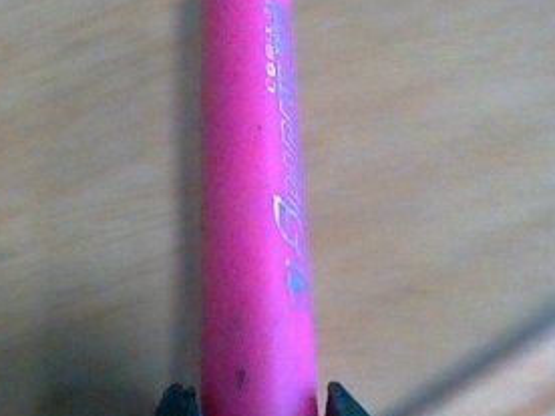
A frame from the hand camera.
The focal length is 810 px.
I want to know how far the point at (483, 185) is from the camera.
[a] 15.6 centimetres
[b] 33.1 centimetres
a
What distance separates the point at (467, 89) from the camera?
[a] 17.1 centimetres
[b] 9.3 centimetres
a
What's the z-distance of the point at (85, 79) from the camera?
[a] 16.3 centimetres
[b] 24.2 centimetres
a
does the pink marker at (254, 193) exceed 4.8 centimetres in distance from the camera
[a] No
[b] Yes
b
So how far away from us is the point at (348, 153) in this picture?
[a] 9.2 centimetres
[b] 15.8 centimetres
b
